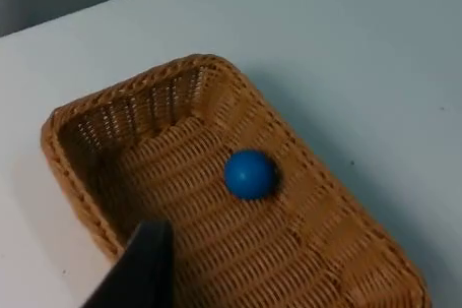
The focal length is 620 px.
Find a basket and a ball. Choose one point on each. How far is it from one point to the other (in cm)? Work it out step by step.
Basket: pixel (120, 96), depth ≈ 54.7 cm
Ball: pixel (250, 174), depth ≈ 54.4 cm
Difference in the image plane ≈ 13.3 cm
Depth difference = 54.7 − 54.4 = 0.3 cm
Straight-line distance = √(difference in the image plane² + depth difference²) = √(13.3² + 0.3²) = 13.3 cm
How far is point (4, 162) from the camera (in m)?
0.570
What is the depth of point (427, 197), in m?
0.605
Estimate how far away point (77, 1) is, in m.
0.756
